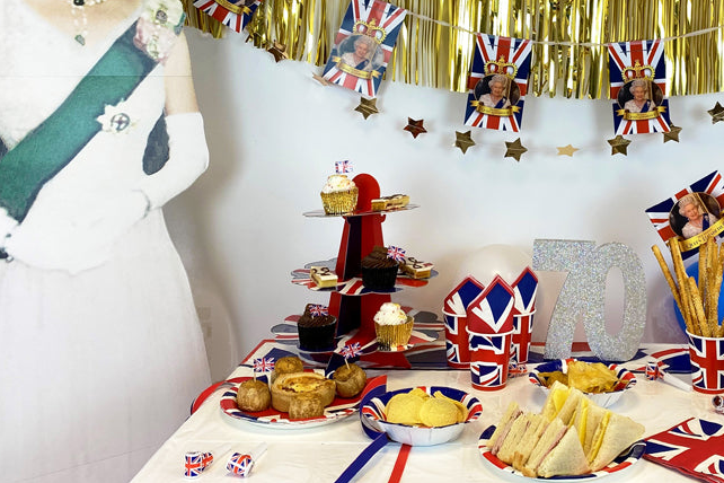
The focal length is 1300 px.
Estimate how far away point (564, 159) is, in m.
2.760
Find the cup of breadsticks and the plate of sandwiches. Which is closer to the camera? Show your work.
Cup of breadsticks: pixel (707, 310), depth ≈ 235.8 cm
Plate of sandwiches: pixel (562, 440), depth ≈ 192.4 cm
Depths: 192.4 < 235.8
Closer: plate of sandwiches
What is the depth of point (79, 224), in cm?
245.8
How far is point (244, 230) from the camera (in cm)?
275.5
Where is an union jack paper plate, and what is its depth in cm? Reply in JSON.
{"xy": [561, 481], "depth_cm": 189.6}
